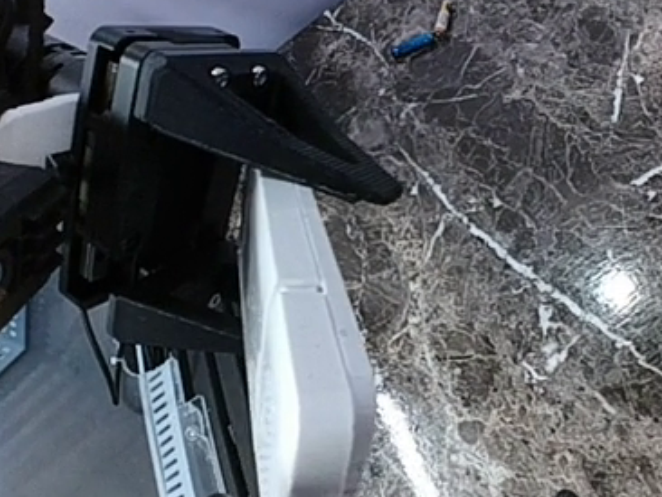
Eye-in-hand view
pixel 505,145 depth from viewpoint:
44 cm
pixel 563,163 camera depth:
40 cm
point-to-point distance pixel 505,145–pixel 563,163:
5 cm
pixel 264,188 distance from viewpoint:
17 cm
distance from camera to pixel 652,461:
28 cm
